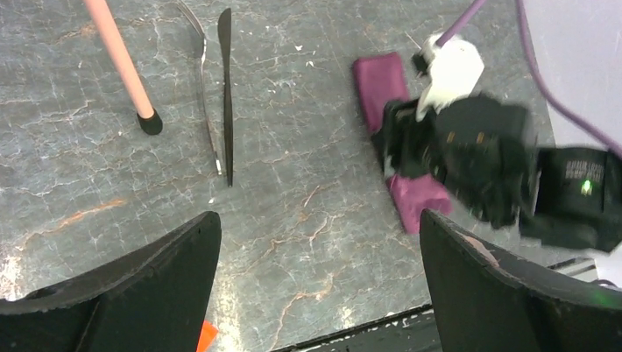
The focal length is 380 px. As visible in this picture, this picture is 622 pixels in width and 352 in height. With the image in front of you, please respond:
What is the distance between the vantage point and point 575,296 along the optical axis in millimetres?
67

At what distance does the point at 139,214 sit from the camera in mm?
355

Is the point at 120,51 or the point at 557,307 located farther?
the point at 120,51

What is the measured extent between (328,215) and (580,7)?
0.732 meters

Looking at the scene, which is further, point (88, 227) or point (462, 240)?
point (88, 227)

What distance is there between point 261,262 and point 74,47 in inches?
10.76

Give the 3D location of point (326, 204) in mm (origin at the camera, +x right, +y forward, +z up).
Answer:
(19, 459, -34)

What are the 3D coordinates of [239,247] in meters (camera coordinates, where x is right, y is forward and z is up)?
(-0.074, 0.396, -0.074)

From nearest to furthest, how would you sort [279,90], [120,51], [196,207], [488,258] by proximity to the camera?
[488,258] < [120,51] < [196,207] < [279,90]

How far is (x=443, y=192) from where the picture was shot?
0.542m

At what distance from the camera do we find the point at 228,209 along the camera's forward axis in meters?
0.398

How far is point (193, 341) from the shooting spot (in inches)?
4.67

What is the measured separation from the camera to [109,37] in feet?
0.889

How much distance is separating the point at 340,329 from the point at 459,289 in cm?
36.2

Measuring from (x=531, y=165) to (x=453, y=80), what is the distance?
0.109 m

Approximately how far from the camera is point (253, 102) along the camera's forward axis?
43.5cm

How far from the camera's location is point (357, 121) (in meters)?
0.509

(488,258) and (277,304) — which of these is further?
(277,304)

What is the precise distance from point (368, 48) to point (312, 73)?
11.4 centimetres

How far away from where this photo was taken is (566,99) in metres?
0.781

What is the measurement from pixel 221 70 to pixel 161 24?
0.246 feet

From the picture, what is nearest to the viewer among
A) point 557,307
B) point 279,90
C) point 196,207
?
point 557,307

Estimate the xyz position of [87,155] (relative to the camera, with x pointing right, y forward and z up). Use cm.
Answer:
(-20.0, 34.2, 1.8)
